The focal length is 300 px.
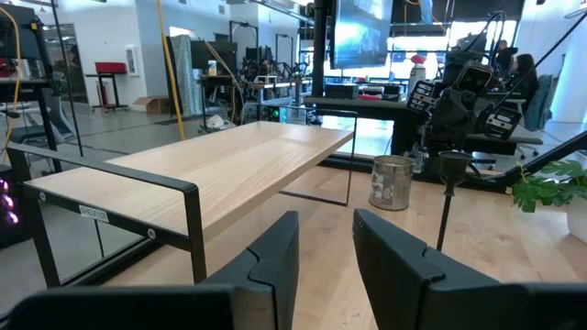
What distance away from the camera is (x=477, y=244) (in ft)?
1.491

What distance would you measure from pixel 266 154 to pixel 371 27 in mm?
1152

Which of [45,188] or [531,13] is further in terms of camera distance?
[531,13]

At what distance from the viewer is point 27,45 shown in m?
1.993

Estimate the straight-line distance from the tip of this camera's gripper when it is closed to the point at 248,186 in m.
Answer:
0.169

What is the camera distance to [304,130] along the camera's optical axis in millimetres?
526

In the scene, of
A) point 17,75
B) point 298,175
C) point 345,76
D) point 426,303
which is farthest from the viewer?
point 17,75

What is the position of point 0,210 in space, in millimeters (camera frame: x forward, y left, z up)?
(1807, 1813, -260)

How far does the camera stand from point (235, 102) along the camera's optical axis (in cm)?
463.5

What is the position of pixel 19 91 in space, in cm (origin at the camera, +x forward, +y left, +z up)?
(207.6, 195.0, 54.3)

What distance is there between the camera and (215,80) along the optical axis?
447.2 centimetres

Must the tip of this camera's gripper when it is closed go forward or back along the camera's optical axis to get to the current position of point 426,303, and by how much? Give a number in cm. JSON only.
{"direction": "back", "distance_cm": 5.2}

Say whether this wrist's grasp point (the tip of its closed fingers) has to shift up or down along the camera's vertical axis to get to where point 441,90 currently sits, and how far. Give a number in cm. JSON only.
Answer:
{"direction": "up", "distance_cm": 17.1}

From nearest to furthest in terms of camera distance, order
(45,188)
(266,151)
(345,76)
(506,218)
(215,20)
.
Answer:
(45,188) → (266,151) → (506,218) → (345,76) → (215,20)

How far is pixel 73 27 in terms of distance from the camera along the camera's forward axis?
4.697 meters

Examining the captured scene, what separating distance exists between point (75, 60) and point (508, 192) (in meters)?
6.131

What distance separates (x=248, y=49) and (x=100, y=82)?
2.595 m

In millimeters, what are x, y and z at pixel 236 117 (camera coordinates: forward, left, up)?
(4691, 941, 794)

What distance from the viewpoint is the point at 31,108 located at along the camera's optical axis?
2.696 metres

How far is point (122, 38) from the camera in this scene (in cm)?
488.3

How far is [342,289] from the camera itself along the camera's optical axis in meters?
0.354

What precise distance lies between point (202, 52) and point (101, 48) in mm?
1922

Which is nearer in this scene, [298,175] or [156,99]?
[298,175]

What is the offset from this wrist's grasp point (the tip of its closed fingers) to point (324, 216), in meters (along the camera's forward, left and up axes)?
(0.424, -0.041, -0.068)

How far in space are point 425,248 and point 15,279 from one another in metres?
2.131

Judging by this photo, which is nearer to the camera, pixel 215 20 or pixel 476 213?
pixel 476 213

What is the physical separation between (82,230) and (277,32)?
4199mm
